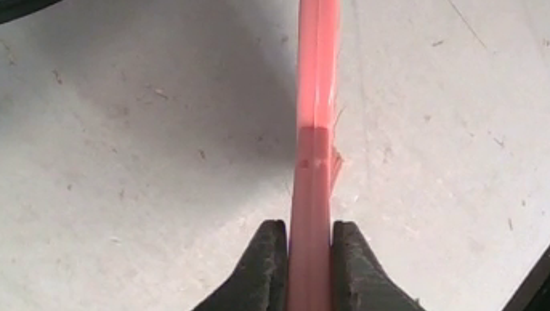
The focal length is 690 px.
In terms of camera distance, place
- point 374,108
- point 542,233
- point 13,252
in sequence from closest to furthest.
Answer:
point 13,252, point 374,108, point 542,233

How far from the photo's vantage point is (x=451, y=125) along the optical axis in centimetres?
32.2

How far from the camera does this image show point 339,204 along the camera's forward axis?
30.4cm

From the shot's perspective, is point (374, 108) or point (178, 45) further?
point (374, 108)

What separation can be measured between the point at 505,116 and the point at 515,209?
0.151ft

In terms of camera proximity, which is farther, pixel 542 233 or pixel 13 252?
pixel 542 233

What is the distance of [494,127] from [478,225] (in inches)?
1.90

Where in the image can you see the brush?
(318, 39)

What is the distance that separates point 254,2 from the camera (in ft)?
0.963

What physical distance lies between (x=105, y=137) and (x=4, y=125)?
36 millimetres

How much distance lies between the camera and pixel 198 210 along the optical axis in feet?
0.935

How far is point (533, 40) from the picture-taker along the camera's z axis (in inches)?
13.27

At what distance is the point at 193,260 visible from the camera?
0.933ft

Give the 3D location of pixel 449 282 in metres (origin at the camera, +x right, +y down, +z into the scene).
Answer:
(0.083, 0.060, 0.321)

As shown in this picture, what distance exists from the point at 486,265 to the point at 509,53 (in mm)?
104

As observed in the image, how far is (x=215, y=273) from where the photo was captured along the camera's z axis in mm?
287

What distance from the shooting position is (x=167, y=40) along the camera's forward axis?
28.2cm

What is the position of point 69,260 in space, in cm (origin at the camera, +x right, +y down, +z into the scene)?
(-7.8, 4.0, 27.0)
